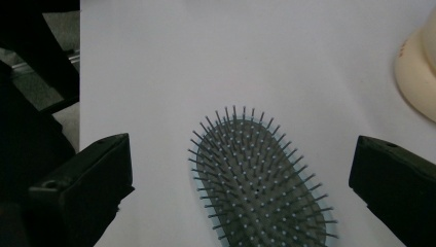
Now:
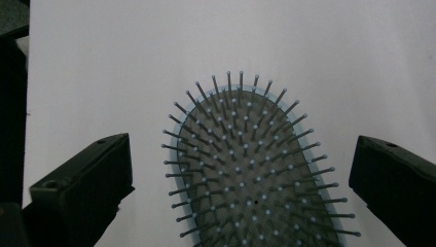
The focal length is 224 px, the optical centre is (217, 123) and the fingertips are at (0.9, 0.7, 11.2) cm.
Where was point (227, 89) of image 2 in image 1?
[228, 115]
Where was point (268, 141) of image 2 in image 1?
[263, 155]
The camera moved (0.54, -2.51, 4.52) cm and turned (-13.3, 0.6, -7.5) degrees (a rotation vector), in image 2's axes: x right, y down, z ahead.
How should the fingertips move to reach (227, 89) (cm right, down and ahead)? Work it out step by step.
Match in image 1: (228, 115)
Lens distortion: small
With the camera's turn undone = (228, 115) rotated by (13.3, -0.6, 7.5) degrees = (230, 63)
Parallax in y = 63 − 89 = -26 px
Pixels from centre = 63 − 123 = -60 px
Depth = (focal length × move down − pixels from centre × move ahead) / parallax = (224 × (-2.51) − (-60) × 4.52) / (-26) = (-562.24 − (-271.2)) / (-26) = -291.04 / (-26) = 11.2 cm
Right of the camera = (x − centre x) × depth / focal length = (227 − 217) × 11.2 / 224 = 0.5 cm
Down from the camera = (y − centre y) × depth / focal length = (89 − 123) × 11.2 / 224 = -1.7 cm
Offset = (right, down, depth) − fingertips = (0.5, -1.7, 11.2) − (0.9, 0.7, 11.2) = (-0.4, -2.4, 0.0) cm
Between the fingers? no
